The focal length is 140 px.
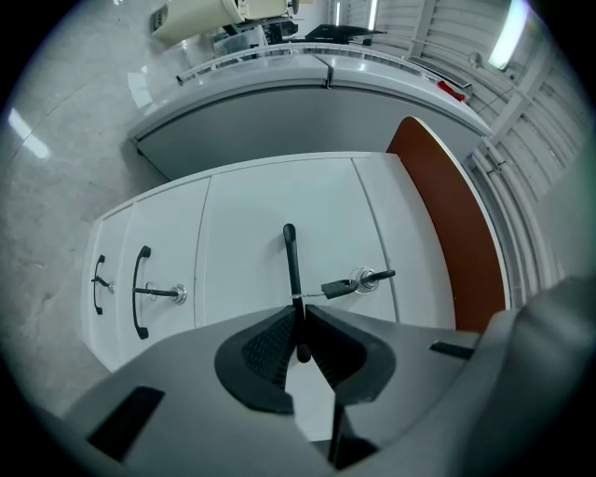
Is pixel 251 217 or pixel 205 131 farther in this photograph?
pixel 205 131

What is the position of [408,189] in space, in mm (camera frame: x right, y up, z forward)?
(134, 58, 145)

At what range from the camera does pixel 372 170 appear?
0.157 m

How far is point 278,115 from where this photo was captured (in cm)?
33.0

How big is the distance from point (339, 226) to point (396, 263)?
0.065 m

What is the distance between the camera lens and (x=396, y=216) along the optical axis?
0.134 meters

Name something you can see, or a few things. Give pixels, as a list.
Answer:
- black-headed key (338,287)

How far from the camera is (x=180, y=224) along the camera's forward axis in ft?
0.461

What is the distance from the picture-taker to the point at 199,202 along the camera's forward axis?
149 millimetres

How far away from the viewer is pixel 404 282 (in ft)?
0.364

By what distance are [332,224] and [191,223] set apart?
0.517 feet

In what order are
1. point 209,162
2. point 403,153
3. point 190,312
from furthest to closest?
1. point 209,162
2. point 403,153
3. point 190,312

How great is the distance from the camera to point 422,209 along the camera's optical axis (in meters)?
0.135

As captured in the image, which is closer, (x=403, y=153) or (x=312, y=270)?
(x=312, y=270)

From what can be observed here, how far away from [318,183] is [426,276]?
0.496 feet

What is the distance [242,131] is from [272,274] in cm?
45.4

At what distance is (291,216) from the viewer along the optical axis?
0.138 m

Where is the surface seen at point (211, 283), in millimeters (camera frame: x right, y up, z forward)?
(-83, -45, 118)
